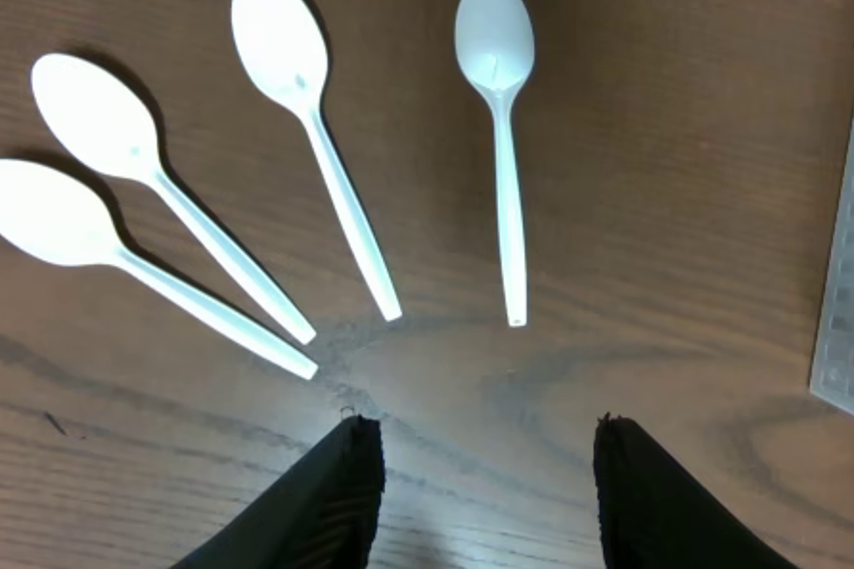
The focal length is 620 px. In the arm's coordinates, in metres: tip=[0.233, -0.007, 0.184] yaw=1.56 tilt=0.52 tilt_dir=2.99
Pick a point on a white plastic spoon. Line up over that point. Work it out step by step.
White plastic spoon: pixel (100, 121)
Going straight down, the gripper lands at: (444, 329)
Offset right in the picture ≈ -0.157 m
Offset up in the picture ≈ 0.092 m
Picture right, in the arm's axes = (cos(yaw), sin(yaw)) = (cos(1.56), sin(1.56)) = (0.011, 1.000)
Picture up, in the arm's axes = (-sin(yaw), cos(yaw)) = (-1.000, 0.011)
Move = offset right × picture right + offset up × picture up = -0.157 × (0.011, 1.000) + 0.092 × (-1.000, 0.011) = (-0.094, -0.156) m
Goal = tip + move = (0.233, -0.007) + (-0.094, -0.156) = (0.139, -0.163) m
Length of the move = √((-0.094)² + (-0.156)²) = 0.182 m
Lined up before the move (within 0.02 m)? 0.182 ≥ 0.02, so no
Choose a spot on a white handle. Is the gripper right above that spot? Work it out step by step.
White handle: pixel (228, 251)
Going straight down, the gripper lands at: (444, 329)
Offset right in the picture ≈ -0.099 m
Offset up in the picture ≈ 0.035 m
Picture right, in the arm's axes = (cos(yaw), sin(yaw)) = (cos(1.56), sin(1.56)) = (0.011, 1.000)
Picture up, in the arm's axes = (-sin(yaw), cos(yaw)) = (-1.000, 0.011)
Move = offset right × picture right + offset up × picture up = -0.099 × (0.011, 1.000) + 0.035 × (-1.000, 0.011) = (-0.036, -0.099) m
Goal = tip + move = (0.233, -0.007) + (-0.036, -0.099) = (0.197, -0.106) m
Length of the move = √((-0.036)² + (-0.099)²) = 0.105 m
Lined up (within 0.02 m)? 0.105 ≥ 0.02, so no
